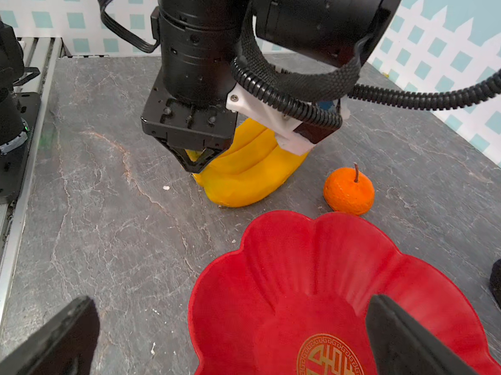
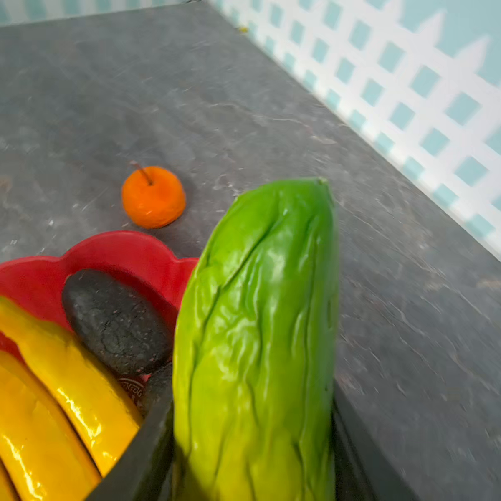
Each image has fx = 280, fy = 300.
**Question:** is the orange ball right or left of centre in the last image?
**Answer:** left

